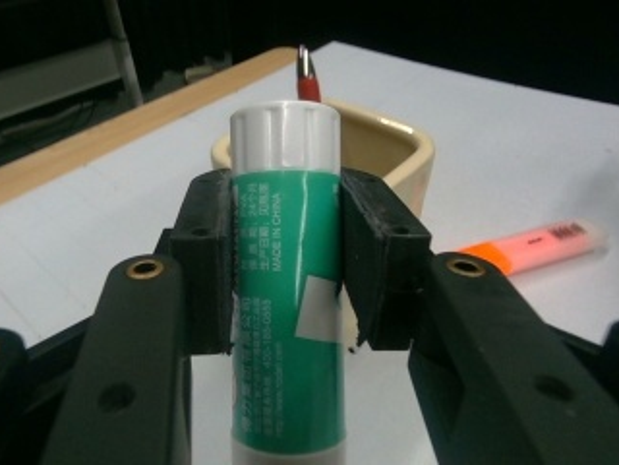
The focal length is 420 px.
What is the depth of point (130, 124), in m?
0.476
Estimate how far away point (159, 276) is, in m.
0.074
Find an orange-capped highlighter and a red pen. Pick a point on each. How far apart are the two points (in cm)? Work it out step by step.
Orange-capped highlighter: pixel (519, 252), depth ≈ 26.0 cm
Red pen: pixel (308, 80), depth ≈ 20.4 cm
Difference across the image ≈ 16.2 cm
Depth difference = 26.0 - 20.4 = 5.6 cm
Distance = √(difference across the image² + depth difference²) = √(16.2² + 5.6²) = 17.1 cm
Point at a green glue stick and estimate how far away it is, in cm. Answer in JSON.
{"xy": [285, 132], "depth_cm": 9.7}
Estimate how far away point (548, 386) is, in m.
0.054
